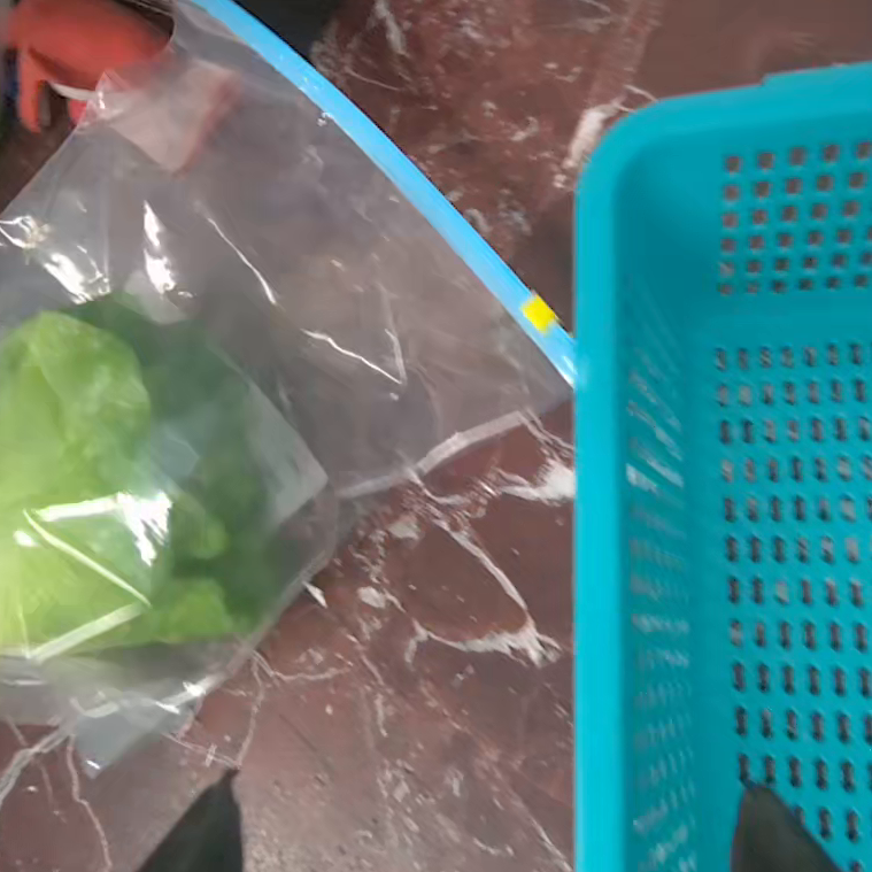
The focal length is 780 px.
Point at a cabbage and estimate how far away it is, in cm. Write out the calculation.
Location: (82, 533)
Edge pixels: (34, 316), (73, 652)
Span in pixels = sqrt((73 - 34)^2 + (652 - 316)^2) = 338 px
Real span ≈ 11.9 cm
Depth = focal length * real span / span in pixels = 780 * 11.9 / 338 = 27.5 cm
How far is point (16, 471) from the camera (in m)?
0.280
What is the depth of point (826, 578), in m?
0.305
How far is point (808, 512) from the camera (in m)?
0.313
